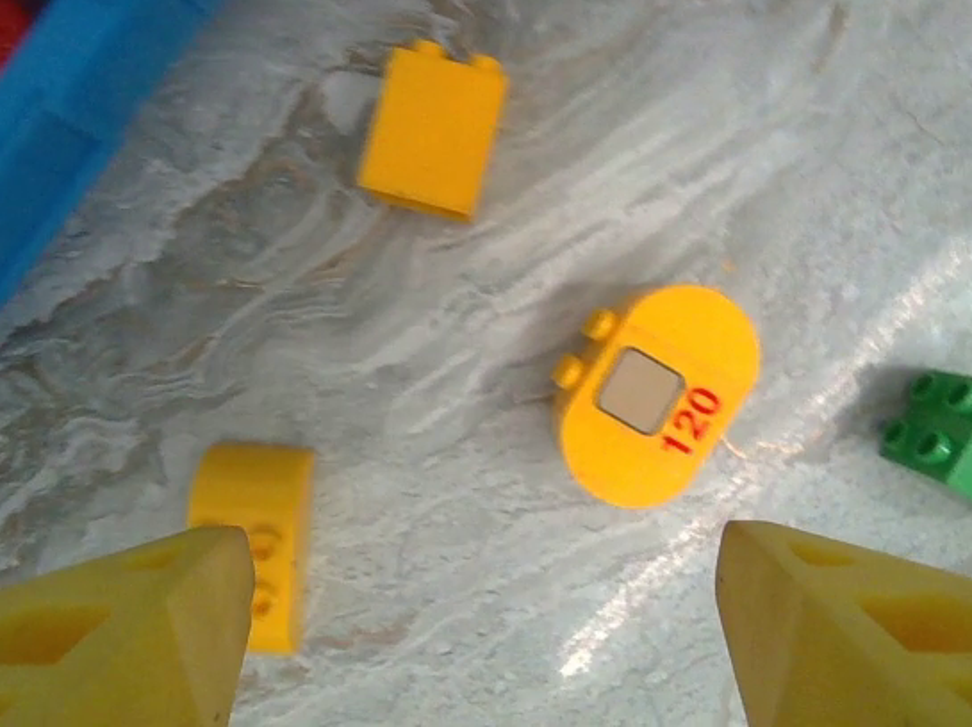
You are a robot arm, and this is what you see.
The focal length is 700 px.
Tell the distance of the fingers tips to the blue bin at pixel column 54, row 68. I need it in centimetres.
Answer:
15.0 centimetres
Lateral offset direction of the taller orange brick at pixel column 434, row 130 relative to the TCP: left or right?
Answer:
left
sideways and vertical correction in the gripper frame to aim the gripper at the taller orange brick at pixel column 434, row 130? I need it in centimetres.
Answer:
left by 1.3 centimetres, up by 3.2 centimetres
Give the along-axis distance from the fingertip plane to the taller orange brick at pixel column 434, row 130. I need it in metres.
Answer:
0.117 metres
